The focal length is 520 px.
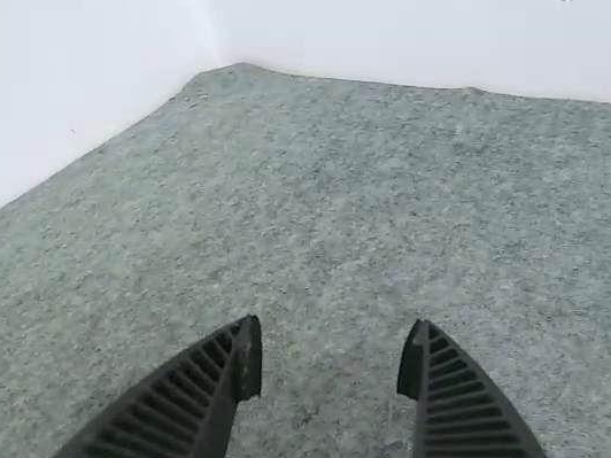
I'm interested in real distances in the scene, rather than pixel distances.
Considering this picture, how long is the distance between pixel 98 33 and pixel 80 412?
1.025ft

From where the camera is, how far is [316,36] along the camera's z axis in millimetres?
424

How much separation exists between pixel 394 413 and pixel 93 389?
14.3cm

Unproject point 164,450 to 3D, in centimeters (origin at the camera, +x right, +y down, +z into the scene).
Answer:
(-2.3, 3.7, 8.6)

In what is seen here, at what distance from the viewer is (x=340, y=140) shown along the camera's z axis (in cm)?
33.7

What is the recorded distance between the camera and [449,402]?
9.8 centimetres

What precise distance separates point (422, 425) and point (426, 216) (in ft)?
0.617

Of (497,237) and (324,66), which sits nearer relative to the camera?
(497,237)

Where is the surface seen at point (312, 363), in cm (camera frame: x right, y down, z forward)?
(0.3, 5.8, 22.7)

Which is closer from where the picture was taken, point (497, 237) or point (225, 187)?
point (497, 237)

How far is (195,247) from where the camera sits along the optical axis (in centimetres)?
29.8

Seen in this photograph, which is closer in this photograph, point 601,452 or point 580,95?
point 601,452

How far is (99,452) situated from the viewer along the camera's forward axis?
82mm

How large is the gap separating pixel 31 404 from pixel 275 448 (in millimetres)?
130

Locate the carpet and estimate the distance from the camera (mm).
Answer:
(402,185), 293 mm

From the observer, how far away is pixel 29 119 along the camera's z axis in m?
0.401

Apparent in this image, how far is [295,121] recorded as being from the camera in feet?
1.197

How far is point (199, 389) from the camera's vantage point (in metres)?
0.101
